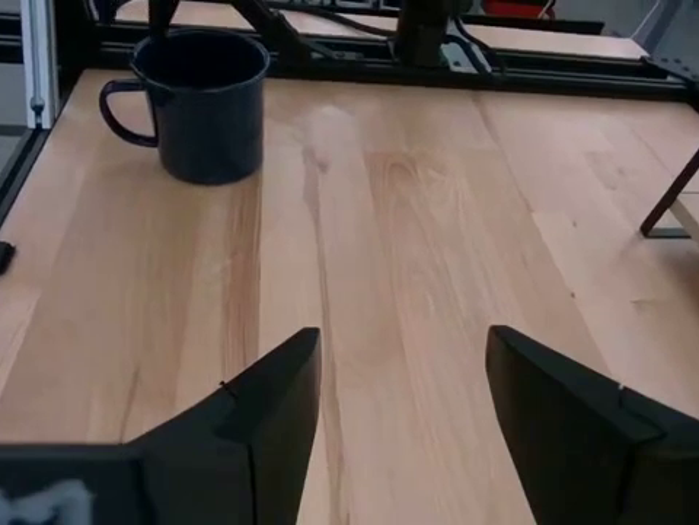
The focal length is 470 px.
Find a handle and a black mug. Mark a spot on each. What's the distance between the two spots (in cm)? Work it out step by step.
Handle: at (117, 86), depth ≈ 35.7 cm
Black mug: at (198, 67), depth ≈ 38.5 cm
Difference in the image plane ≈ 5.9 cm
Depth difference = 38.5 - 35.7 = 2.8 cm
Total distance = sqrt(difference in the image plane^2 + depth difference^2) = sqrt(5.9^2 + 2.8^2) = 6.5 cm
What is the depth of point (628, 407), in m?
0.066
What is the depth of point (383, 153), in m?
0.447
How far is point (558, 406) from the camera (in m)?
0.073
